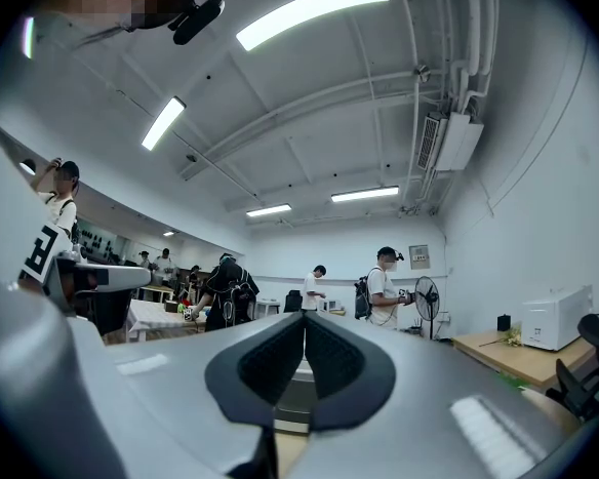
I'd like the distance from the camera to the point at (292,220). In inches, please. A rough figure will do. 183 in.
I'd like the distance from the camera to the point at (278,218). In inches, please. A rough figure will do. 186 in.
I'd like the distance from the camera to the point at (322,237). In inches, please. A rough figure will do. 172 in.
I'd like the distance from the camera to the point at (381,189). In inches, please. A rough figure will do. 96 in.
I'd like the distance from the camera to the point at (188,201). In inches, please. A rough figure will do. 134 in.
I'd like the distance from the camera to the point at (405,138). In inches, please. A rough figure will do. 77 in.
